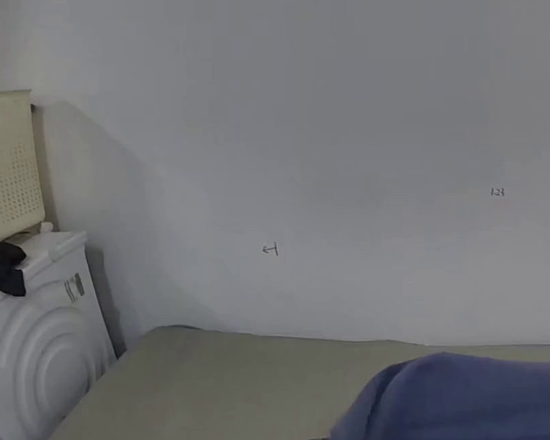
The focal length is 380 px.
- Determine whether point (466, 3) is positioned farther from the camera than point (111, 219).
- No
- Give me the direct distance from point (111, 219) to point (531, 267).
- Around 1.36 meters
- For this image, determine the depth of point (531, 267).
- Around 0.96 meters
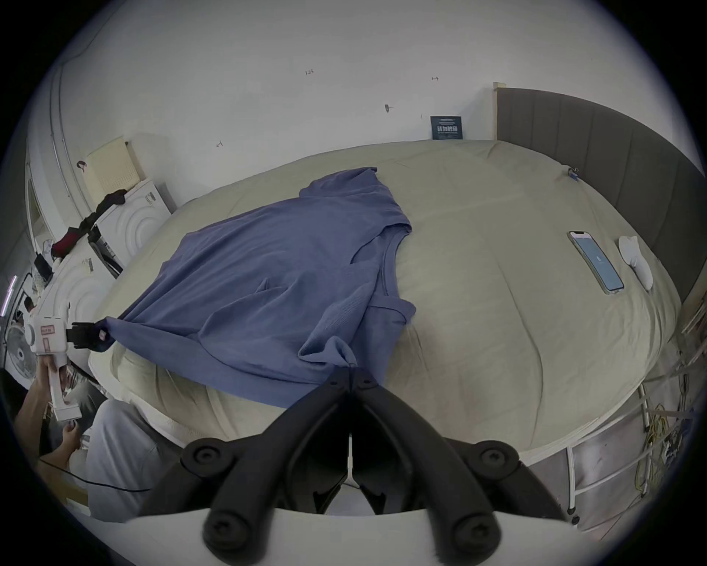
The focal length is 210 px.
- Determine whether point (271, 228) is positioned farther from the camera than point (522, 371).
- Yes
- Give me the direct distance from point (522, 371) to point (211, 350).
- Around 0.34 meters
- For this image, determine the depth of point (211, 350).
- Around 0.21 meters
